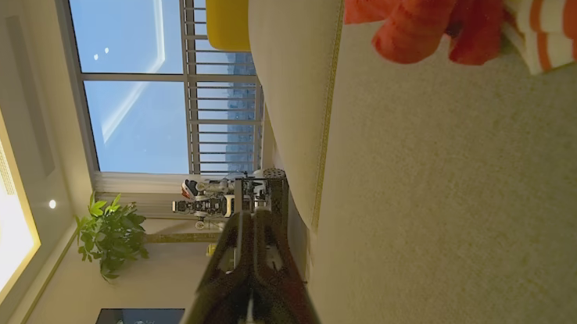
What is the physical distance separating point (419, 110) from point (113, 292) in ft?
11.139

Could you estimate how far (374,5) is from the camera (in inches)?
8.13

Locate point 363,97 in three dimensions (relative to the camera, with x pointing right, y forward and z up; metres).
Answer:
(0.062, 0.327, 0.053)

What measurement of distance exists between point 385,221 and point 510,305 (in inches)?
4.81

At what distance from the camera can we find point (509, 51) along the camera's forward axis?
16.8 cm

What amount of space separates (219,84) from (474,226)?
152.38 inches

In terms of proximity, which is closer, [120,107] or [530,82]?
[530,82]

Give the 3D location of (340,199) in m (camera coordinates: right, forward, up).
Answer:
(0.054, 0.415, -0.040)

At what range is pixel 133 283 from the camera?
124.52 inches

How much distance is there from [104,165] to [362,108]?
4206 millimetres

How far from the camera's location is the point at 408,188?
25.6 cm

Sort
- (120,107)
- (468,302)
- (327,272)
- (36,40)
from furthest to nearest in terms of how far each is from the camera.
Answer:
1. (120,107)
2. (36,40)
3. (327,272)
4. (468,302)

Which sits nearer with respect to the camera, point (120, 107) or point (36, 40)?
point (36, 40)

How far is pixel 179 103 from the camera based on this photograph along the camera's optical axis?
3911mm

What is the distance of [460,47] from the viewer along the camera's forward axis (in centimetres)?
16.1

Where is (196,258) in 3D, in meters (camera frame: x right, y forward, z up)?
(-0.836, 3.493, -0.884)

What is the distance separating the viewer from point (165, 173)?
13.865ft

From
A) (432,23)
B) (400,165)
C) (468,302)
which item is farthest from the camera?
(400,165)

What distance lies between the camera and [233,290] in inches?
3.18

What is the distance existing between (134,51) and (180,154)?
3.922ft

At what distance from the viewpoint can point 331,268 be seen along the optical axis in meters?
0.463

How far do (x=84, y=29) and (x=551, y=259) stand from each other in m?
3.926
